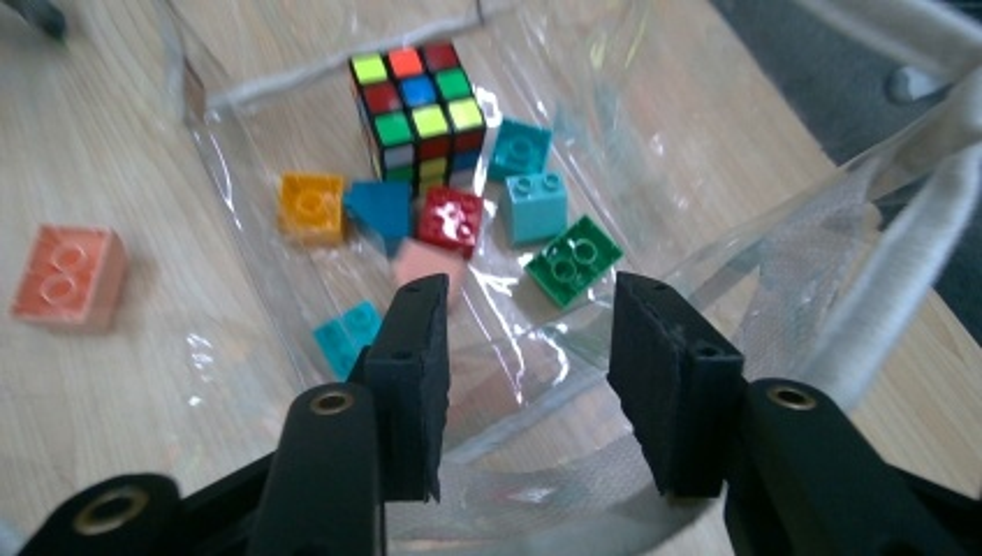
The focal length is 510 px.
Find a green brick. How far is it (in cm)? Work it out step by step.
Position in the image: (573, 260)
Edge pixels: (556, 241), (592, 283)
Apparent size = √((592 − 556)² + (283 − 241)²) = 55 px
True size ≈ 3.0 cm
Distance = focal length × true size / apparent size = 510 × 3.0 / 55 = 27.8 cm
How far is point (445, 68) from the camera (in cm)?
25.4
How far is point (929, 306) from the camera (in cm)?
32.8
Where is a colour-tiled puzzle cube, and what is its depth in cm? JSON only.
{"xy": [420, 110], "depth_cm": 24.5}
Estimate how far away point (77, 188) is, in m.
0.266
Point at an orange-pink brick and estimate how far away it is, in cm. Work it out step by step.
Position in the image: (72, 276)
Edge pixels: (61, 326), (83, 227)
Apparent size = √((83 − 61)² + (326 − 227)²) = 101 px
True size ≈ 4.8 cm
Distance = focal length × true size / apparent size = 510 × 4.8 / 101 = 24.2 cm
